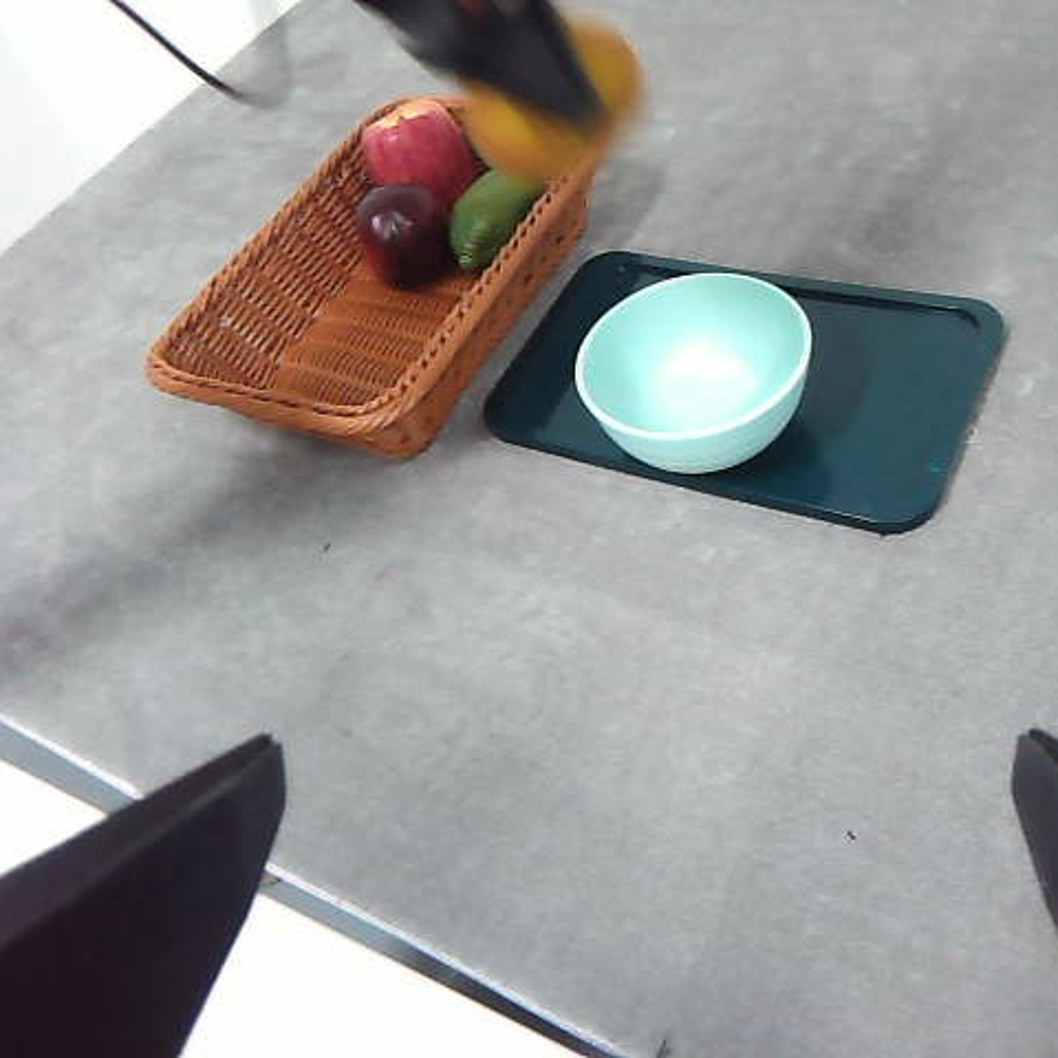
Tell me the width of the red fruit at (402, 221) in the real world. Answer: 5 cm
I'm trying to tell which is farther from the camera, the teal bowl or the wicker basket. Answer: the wicker basket
